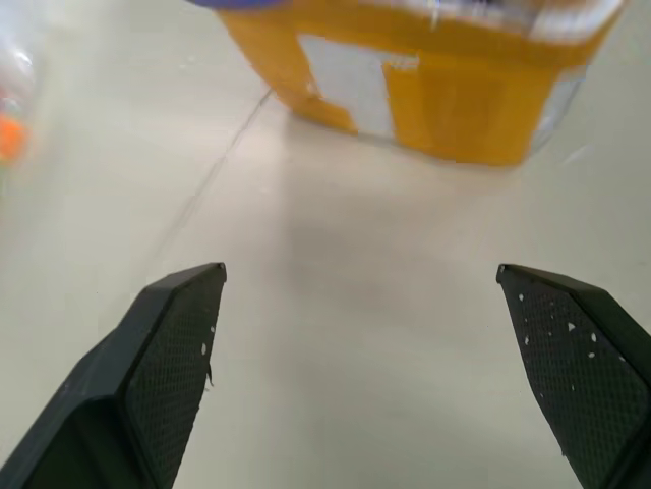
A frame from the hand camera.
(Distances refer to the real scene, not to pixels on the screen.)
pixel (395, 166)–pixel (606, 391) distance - 17.5 centimeters
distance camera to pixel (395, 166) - 22.5 centimeters
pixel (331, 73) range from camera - 17.4 centimeters
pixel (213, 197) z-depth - 25.1 centimeters
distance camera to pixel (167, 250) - 24.6 centimeters
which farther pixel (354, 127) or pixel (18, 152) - pixel (18, 152)
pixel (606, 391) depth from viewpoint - 6.4 centimeters
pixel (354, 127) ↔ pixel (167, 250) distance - 13.4 centimeters
